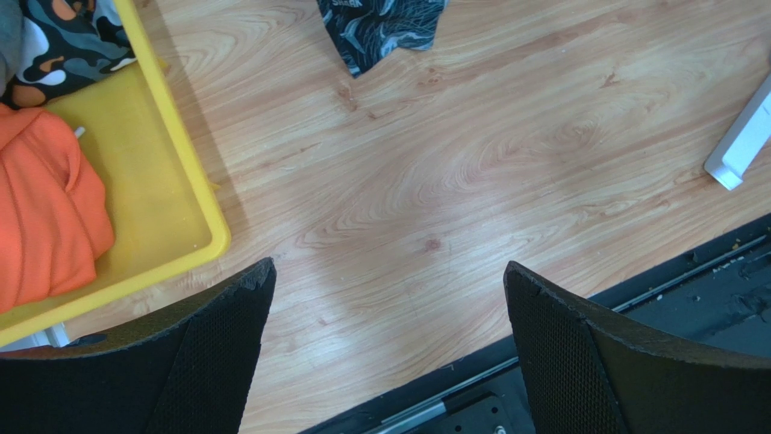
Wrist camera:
- Would the camouflage cloth @ (64,40) be on the right or left hand side of a person facing the camera head-on?
- Right
- Is it true that the part of the camouflage cloth @ (64,40) is anywhere but the left half of the image?
- No
